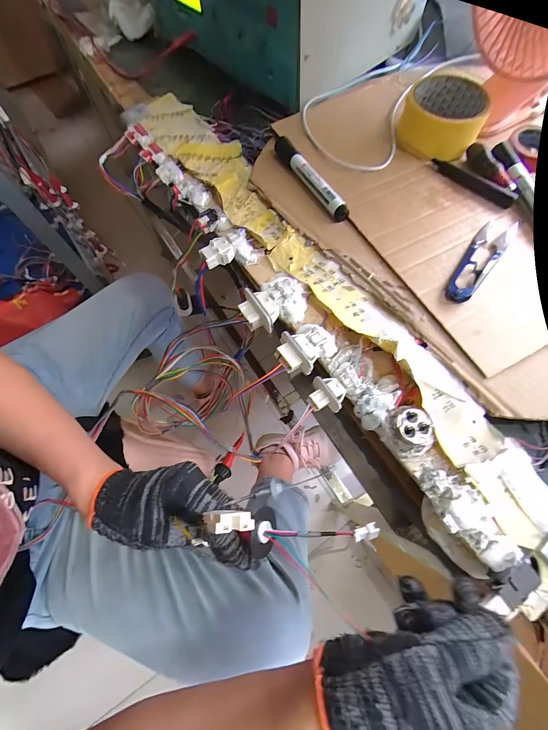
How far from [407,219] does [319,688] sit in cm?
38.7

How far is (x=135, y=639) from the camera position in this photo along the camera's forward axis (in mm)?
327

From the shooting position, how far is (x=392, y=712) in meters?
0.160

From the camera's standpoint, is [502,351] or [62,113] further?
[62,113]

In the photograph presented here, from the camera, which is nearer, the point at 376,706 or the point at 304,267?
the point at 376,706

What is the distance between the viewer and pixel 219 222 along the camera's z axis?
0.326 m

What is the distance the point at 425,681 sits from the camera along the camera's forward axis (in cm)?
16.2

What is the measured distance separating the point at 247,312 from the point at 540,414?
0.253m

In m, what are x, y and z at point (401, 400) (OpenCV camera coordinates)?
(0.103, 0.028, 0.241)

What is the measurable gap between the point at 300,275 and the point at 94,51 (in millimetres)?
541

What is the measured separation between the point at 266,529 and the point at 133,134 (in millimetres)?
489

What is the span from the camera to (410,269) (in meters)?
0.293

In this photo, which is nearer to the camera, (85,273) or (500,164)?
(500,164)

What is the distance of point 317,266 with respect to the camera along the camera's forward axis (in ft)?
0.989

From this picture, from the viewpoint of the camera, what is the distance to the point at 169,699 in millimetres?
232

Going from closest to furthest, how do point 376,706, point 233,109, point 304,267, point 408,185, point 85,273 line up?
point 376,706 < point 304,267 < point 408,185 < point 233,109 < point 85,273

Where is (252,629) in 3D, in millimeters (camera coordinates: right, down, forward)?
(-22, 268, 304)

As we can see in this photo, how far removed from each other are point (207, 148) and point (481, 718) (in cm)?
53.9

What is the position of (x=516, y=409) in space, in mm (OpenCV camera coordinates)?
(195, 35, 241)

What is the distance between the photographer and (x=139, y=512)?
24.9 centimetres

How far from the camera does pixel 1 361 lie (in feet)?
0.918

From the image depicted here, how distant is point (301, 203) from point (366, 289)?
0.123m

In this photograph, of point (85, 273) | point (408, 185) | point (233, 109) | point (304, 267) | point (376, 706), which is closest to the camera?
point (376, 706)
